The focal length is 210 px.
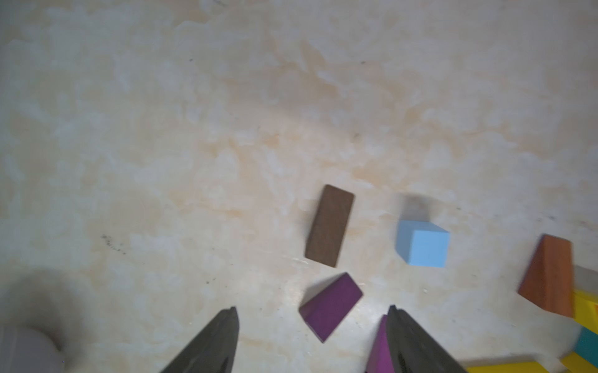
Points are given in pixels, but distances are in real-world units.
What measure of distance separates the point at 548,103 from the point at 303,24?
0.709 feet

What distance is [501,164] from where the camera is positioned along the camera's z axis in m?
0.187

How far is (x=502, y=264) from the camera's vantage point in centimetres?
20.1

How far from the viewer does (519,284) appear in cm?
20.4

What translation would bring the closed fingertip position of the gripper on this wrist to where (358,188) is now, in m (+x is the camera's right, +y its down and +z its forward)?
(0.048, -0.059, 0.098)

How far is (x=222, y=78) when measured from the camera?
180 millimetres

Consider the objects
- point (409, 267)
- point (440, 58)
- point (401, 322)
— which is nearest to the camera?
point (401, 322)

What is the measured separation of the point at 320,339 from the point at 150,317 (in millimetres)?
177

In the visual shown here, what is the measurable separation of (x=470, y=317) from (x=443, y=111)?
191 millimetres

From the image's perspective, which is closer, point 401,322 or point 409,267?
point 401,322

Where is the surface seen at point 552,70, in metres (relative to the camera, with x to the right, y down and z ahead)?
(0.204, -0.100, 0.174)

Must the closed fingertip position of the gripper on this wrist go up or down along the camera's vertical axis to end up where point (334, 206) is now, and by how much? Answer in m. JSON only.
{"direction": "up", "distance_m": 0.043}

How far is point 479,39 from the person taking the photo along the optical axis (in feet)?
0.563

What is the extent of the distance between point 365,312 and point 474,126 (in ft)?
0.626

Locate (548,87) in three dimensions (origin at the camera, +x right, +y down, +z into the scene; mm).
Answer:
(204, -88, 176)

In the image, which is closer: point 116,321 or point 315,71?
point 315,71

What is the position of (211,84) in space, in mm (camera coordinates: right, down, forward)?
(-82, -92, 181)

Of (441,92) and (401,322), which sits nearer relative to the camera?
(401,322)

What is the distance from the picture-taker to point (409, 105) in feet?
0.592

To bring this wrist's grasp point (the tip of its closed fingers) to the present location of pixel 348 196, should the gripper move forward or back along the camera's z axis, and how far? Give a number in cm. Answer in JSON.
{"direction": "forward", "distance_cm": 9.6}

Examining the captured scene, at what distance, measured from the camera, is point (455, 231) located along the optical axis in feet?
0.646

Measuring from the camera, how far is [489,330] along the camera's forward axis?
212 mm

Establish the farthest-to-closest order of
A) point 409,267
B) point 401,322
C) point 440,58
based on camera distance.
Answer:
point 409,267 → point 440,58 → point 401,322

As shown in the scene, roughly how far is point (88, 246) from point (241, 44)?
0.233 metres

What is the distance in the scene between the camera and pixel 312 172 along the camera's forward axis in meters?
0.192

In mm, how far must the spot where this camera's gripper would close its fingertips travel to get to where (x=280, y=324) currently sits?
144
